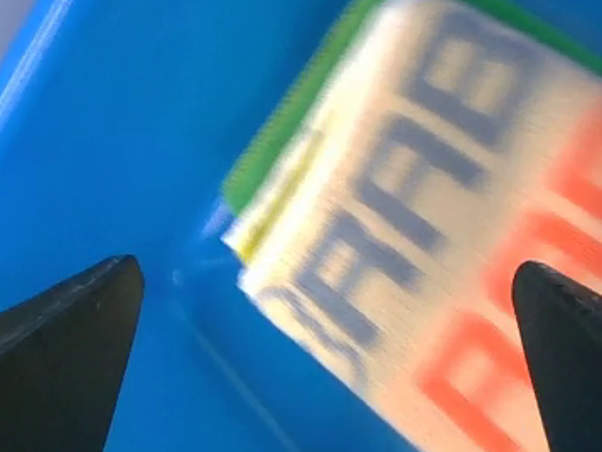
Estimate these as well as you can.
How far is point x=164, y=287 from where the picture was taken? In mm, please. 331 mm.
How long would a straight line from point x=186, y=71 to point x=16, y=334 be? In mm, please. 173 mm.
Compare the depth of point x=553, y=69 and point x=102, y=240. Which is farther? Point x=102, y=240.
